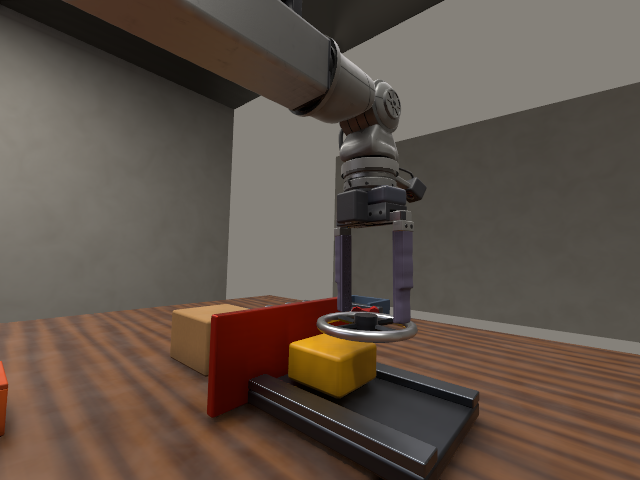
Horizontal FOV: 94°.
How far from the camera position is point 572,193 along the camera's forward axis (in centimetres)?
457.0

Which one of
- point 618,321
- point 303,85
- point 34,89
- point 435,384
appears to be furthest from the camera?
point 618,321

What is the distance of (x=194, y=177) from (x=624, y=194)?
6.257 m

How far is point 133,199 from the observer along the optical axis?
156.56 inches

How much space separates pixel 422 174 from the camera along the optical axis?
20.097 feet

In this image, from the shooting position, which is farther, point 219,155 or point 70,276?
point 219,155

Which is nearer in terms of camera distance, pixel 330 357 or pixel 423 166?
pixel 330 357

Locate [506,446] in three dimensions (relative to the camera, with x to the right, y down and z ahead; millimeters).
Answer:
(201, 223, 322)

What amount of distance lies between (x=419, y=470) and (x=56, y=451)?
345 mm

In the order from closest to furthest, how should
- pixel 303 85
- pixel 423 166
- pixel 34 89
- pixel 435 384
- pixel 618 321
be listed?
pixel 303 85, pixel 435 384, pixel 34 89, pixel 618 321, pixel 423 166

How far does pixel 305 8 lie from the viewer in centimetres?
302.3

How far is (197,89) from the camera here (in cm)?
457.5

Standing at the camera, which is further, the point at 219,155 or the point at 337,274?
the point at 219,155

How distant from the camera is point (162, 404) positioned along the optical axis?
0.391m

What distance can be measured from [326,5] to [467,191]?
13.053 ft

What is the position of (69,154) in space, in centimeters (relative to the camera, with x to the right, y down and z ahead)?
(-292.0, -99.7, 347.8)

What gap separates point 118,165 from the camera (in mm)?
3851

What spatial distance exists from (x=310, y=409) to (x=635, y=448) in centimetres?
35.6

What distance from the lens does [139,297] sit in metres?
4.014

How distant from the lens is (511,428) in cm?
35.6

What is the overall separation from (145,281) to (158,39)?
4531 mm

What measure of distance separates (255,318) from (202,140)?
4975mm

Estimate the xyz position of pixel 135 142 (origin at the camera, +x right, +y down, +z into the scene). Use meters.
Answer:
(-2.476, -1.309, 4.005)
